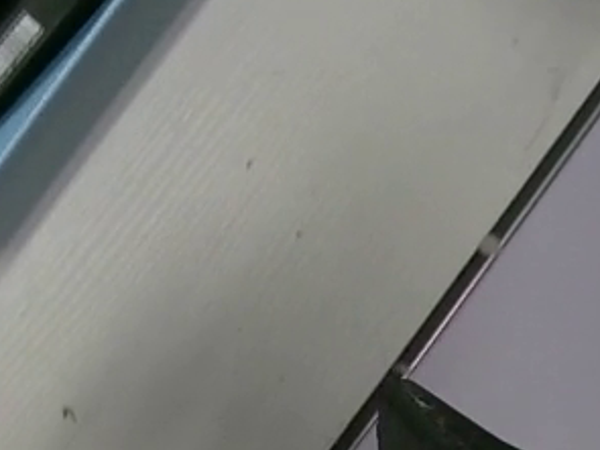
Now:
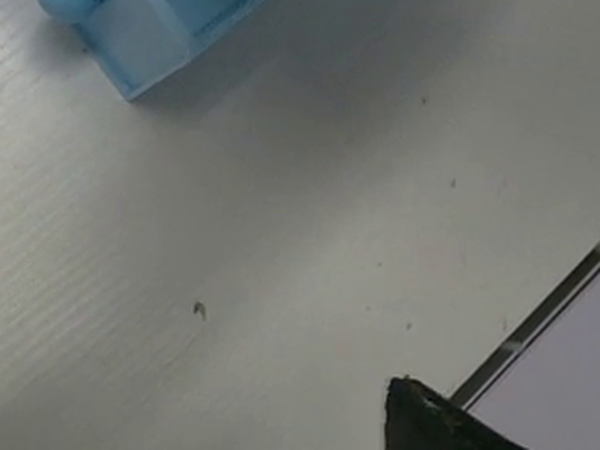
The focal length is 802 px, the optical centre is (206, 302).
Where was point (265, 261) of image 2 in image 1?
[120, 356]
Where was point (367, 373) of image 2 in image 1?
[250, 433]
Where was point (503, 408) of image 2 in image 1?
hidden
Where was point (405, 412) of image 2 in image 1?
on the gripper
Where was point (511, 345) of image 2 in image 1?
[398, 369]
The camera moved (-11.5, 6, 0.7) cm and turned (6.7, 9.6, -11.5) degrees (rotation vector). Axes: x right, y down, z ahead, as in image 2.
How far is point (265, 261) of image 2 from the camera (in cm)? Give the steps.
Match in image 1: (120, 356)
Lens distortion: small
Without the rotation = (120, 356) rotated by (-6.7, -9.6, 11.5) degrees = (-41, 421)
Parallax in x = -41 - 265 = -306 px
Pixels from centre = -41 - 206 = -247 px
Depth = (focal length * move right - pixels from centre * move ahead) / parallax = (802 * (-11.5) - (-247) * 0.7) / (-306) = (-9223 - (-172.9)) / (-306) = -9050.1 / (-306) = 29.6 cm
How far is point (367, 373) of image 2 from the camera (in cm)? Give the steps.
Match in image 1: (250, 433)
Lens distortion: small
Without the rotation = (250, 433) rotated by (-6.7, -9.6, 11.5) degrees = (78, 525)
Parallax in x = 78 - 367 = -289 px
Pixels from centre = 78 - 206 = -128 px
Depth = (focal length * move right - pixels from centre * move ahead) / parallax = (802 * (-11.5) - (-128) * 0.7) / (-289) = (-9223 - (-89.6)) / (-289) = -9133.4 / (-289) = 31.6 cm
